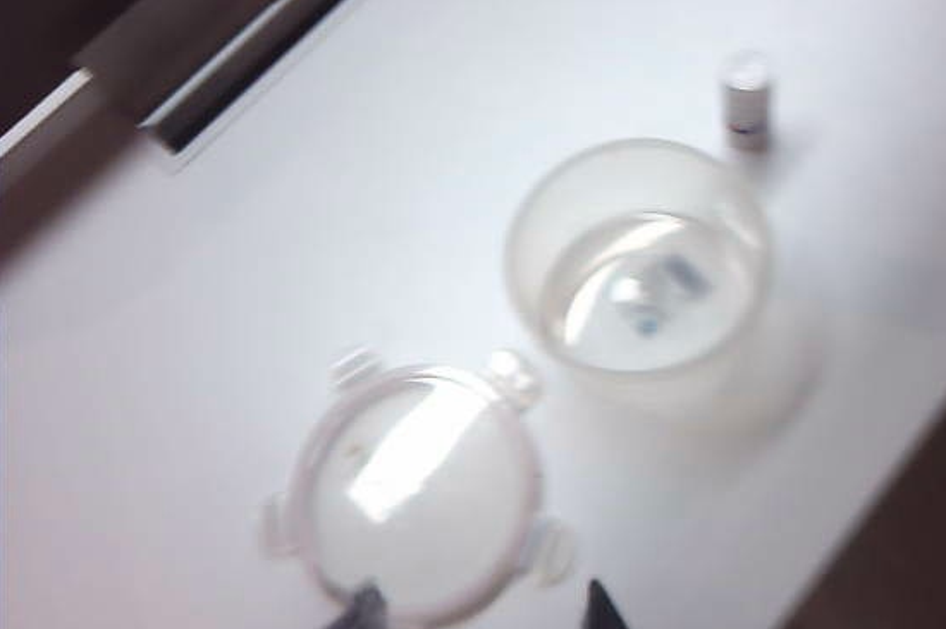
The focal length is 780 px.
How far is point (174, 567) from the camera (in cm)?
50.2
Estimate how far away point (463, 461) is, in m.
0.49
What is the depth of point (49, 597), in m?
0.51
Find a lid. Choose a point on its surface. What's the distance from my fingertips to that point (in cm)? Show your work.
Where the fingertips would meet: at (485, 613), depth ≈ 9.5 cm
Lid: at (415, 492), depth ≈ 48.9 cm
Forward = object depth - fingertip depth = 48.9 - 9.5 = 39.4 cm
Right of the fingertips ≈ -8.2 cm
Down from the fingertips ≈ 8.2 cm
Straight-line distance = √(forward² + right² + down²) = √(39.4² + (-8.2)² + 8.2²) = 41.1 cm
